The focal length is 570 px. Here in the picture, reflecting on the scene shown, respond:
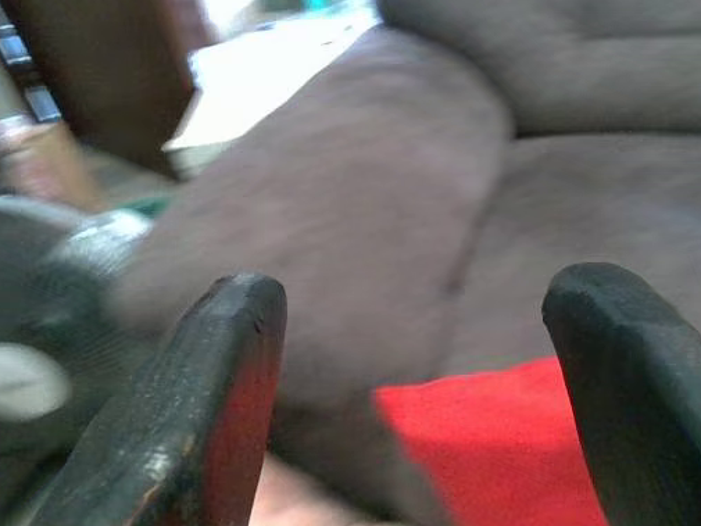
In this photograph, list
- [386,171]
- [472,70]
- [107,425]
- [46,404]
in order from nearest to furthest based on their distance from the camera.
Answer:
[107,425] → [386,171] → [46,404] → [472,70]

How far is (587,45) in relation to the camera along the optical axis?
72.9cm

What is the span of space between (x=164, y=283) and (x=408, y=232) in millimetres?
197

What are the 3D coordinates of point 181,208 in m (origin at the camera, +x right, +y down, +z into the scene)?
(-0.126, -0.041, 0.427)

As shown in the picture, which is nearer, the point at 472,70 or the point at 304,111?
the point at 304,111

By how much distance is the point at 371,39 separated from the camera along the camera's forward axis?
78.5 cm

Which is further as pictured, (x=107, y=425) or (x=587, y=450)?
(x=587, y=450)

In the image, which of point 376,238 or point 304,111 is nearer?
point 376,238

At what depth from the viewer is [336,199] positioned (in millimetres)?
450

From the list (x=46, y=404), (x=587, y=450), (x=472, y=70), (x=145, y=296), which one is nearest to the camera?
(x=587, y=450)

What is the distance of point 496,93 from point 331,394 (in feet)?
1.841

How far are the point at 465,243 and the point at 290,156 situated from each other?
189 millimetres

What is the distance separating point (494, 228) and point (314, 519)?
12.84 inches

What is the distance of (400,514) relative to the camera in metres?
0.479

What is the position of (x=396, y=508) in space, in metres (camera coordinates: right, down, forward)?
(0.039, 0.209, 0.477)

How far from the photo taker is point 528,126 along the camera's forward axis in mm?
786

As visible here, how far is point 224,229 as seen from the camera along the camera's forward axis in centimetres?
40.8

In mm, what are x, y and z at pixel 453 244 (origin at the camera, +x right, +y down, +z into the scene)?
(98, -17, 530)

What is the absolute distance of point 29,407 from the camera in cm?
58.0

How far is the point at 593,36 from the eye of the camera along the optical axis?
0.727 metres

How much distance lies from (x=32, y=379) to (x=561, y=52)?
2.439ft

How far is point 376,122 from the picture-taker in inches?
21.87

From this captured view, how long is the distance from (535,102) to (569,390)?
0.752 metres
